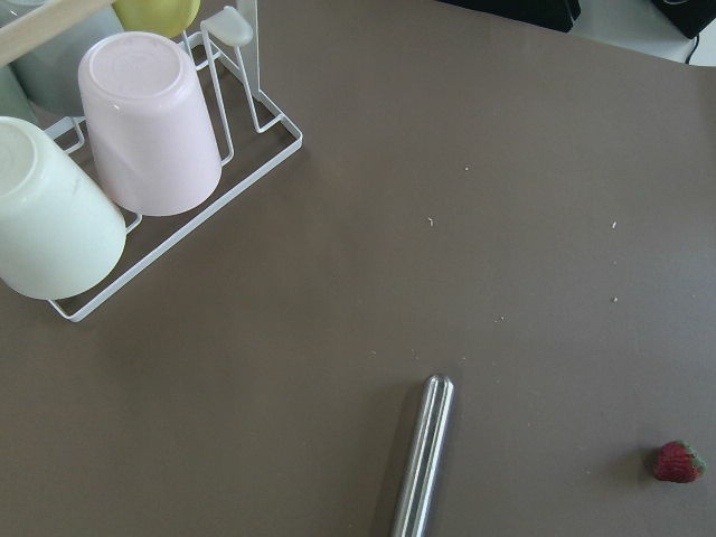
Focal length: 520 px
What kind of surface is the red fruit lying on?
A plain brownish-grey tabletop

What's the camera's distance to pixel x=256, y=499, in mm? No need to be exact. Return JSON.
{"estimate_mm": 367}

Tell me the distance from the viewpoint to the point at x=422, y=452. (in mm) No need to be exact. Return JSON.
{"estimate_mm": 386}

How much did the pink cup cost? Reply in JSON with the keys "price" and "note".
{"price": null, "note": "The photo can't show what the cup cost."}

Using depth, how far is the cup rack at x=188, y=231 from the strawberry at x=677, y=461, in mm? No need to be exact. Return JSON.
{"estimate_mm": 421}

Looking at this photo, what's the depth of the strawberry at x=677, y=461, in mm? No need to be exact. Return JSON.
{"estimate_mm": 392}

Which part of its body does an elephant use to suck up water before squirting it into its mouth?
An elephant uses its trunk to suck up water.

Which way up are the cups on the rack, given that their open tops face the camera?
They're actually upside down.

